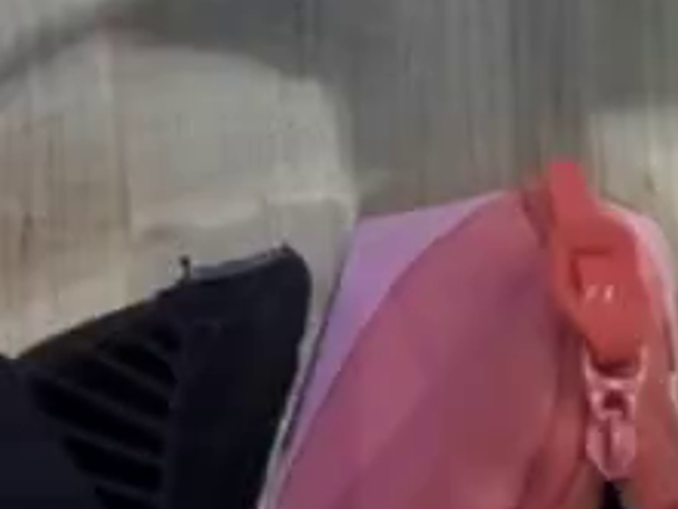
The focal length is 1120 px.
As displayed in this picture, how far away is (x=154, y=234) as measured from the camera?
0.913 ft

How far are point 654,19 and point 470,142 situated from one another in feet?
0.177

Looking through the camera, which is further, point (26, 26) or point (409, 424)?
point (26, 26)

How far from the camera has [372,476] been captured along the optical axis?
0.228 metres

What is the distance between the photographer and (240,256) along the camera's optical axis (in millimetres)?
273

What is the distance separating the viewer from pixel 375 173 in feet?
0.896

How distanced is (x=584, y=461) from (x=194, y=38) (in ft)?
0.444

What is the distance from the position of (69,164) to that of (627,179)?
0.132 m

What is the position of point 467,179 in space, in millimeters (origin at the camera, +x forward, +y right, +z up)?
(273, 31, 18)

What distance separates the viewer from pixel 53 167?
0.275 meters

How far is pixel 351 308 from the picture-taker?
25.3cm

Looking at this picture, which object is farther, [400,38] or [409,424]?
[400,38]

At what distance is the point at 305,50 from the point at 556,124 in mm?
62

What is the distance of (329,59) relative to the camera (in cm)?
26.7

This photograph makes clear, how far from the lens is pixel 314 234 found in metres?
0.278

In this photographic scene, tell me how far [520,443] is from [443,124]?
0.097 meters

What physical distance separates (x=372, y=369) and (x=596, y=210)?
0.058 metres

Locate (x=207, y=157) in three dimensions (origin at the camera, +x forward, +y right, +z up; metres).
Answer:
(0.273, -0.030, 0.023)

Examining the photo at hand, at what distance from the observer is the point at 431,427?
8.57 inches

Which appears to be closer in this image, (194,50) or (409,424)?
(409,424)

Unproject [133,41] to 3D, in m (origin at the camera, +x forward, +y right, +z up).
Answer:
(0.267, -0.046, 0.049)
